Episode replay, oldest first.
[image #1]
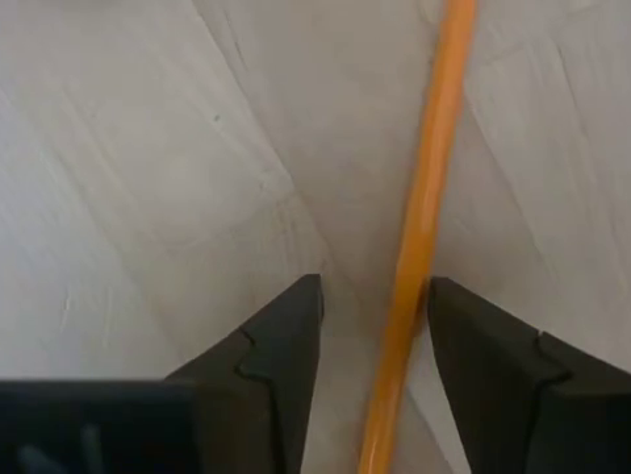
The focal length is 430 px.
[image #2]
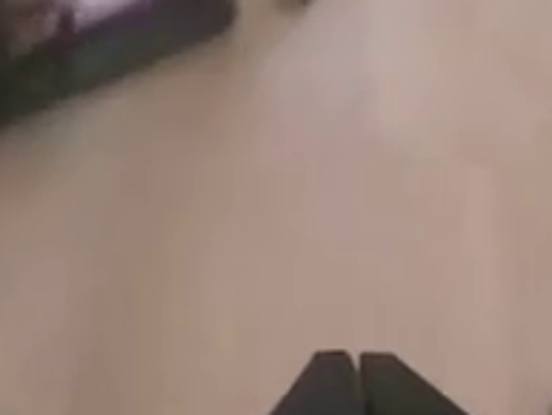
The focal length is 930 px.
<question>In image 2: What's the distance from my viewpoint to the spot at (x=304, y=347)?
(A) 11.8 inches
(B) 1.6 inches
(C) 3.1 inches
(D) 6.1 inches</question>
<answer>(A) 11.8 inches</answer>
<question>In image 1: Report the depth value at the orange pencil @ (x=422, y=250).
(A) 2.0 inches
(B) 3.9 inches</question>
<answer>(B) 3.9 inches</answer>
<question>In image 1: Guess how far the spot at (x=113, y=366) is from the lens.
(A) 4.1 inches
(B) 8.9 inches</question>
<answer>(A) 4.1 inches</answer>
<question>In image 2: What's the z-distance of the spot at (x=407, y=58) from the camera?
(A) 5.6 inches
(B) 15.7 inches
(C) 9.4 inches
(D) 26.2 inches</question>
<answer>(B) 15.7 inches</answer>
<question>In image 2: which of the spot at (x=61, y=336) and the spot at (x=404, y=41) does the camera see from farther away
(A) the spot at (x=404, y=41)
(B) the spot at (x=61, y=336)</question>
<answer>(A) the spot at (x=404, y=41)</answer>
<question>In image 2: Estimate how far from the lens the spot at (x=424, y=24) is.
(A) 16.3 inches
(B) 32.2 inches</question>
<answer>(A) 16.3 inches</answer>
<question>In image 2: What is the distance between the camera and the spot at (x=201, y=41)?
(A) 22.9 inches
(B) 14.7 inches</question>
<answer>(B) 14.7 inches</answer>
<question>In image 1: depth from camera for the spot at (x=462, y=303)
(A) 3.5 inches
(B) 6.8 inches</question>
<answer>(A) 3.5 inches</answer>
